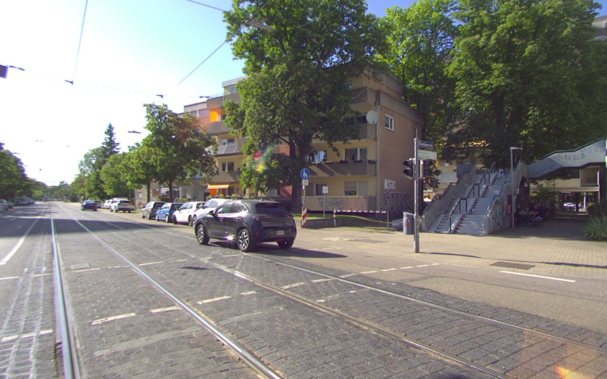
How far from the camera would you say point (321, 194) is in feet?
106

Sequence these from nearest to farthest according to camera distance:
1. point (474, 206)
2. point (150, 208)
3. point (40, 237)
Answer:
point (40, 237), point (474, 206), point (150, 208)

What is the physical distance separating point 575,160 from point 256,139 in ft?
76.0

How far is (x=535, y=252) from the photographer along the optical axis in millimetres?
11802

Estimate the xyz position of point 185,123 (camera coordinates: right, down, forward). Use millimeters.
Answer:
(-11234, -6090, 37162)

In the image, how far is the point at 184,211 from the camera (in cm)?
2498

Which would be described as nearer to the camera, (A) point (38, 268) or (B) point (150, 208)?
(A) point (38, 268)

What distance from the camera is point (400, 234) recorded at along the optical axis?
1704cm

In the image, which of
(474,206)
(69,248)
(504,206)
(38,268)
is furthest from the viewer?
(474,206)

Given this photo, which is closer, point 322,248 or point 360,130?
point 322,248

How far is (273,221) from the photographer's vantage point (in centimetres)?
1145

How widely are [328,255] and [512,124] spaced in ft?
108

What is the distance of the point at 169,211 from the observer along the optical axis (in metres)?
27.7

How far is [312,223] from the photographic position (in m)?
22.2

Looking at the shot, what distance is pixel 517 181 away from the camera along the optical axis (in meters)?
24.4

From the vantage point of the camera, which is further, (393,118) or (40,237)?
(393,118)

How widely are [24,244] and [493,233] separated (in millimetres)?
18233

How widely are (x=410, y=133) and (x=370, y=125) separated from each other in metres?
7.33

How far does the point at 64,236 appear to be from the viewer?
15054 millimetres

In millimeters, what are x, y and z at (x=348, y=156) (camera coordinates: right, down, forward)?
(3586, -2537, 30692)

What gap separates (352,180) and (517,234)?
1619 centimetres

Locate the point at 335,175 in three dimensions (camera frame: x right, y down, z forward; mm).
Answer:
(2786, -1141, 33307)

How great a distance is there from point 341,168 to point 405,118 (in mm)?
8403
